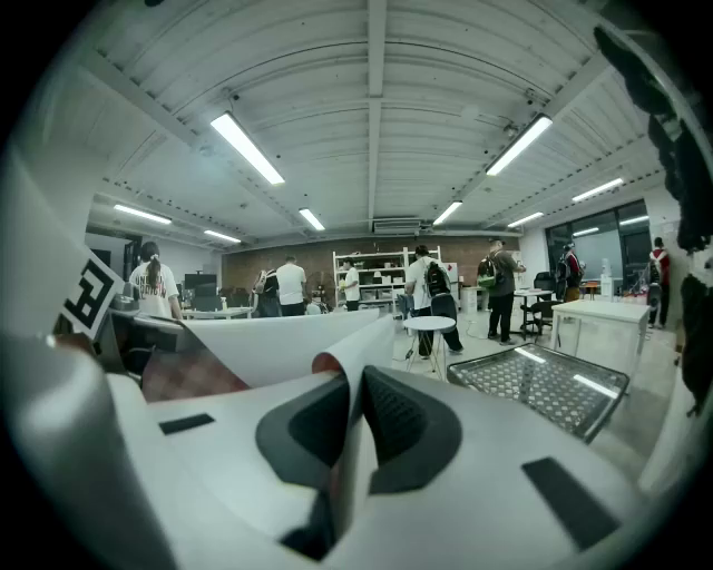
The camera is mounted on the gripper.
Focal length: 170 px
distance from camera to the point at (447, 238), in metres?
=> I'd say 4.67 metres.
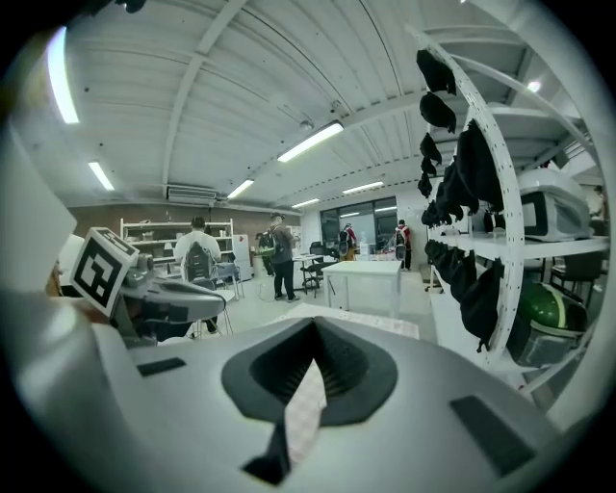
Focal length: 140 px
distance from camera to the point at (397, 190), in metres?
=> I'd say 4.39 metres.
